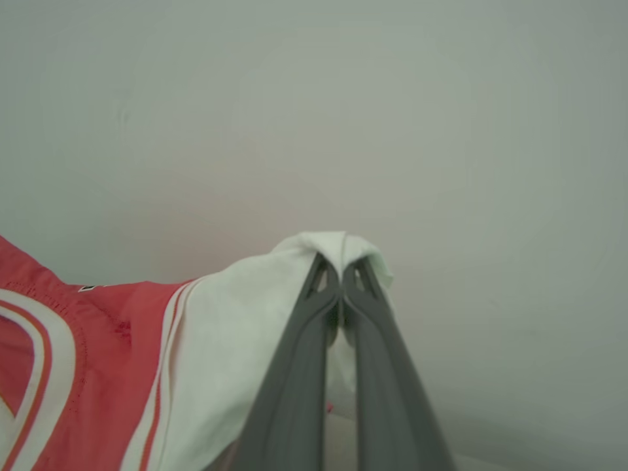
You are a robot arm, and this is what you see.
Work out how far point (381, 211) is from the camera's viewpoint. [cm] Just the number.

36

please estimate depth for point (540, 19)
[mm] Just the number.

254

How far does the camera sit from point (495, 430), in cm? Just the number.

42

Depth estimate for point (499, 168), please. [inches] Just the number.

12

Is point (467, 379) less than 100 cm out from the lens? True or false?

true

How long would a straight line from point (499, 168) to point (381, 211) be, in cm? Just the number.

13

